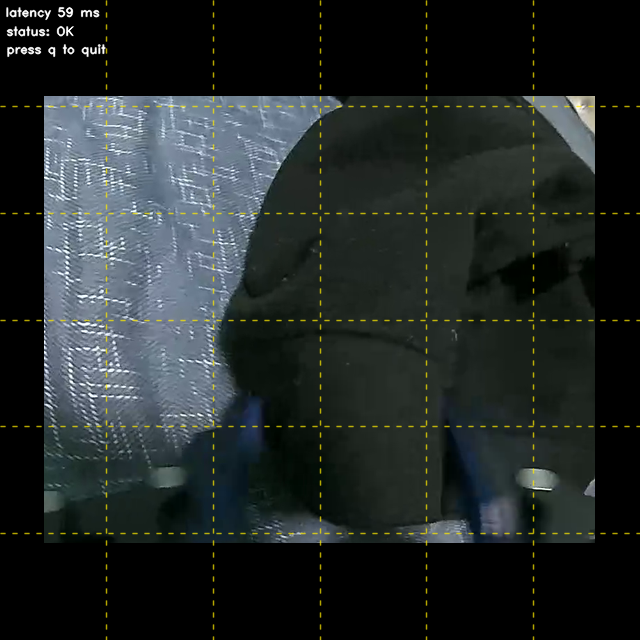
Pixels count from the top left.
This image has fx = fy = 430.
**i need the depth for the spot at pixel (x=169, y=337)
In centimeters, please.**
13.4cm

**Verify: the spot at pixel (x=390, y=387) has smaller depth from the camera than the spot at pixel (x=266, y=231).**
yes

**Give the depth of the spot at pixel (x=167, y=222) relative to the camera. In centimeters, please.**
14.9cm

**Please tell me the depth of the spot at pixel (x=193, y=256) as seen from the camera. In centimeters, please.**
15.1cm

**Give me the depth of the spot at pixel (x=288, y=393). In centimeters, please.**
11.8cm

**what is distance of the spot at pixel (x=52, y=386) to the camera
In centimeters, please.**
10.5cm

